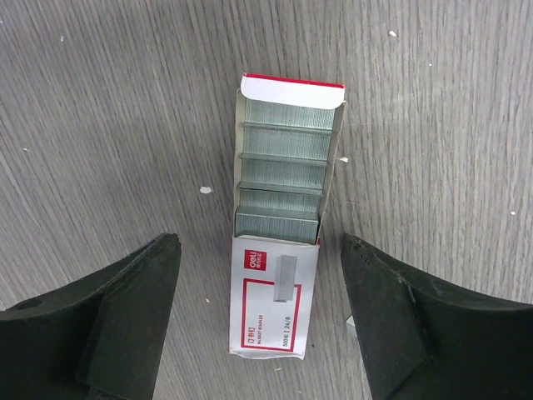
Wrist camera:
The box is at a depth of 13.3 centimeters.
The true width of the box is 3.8 centimeters.
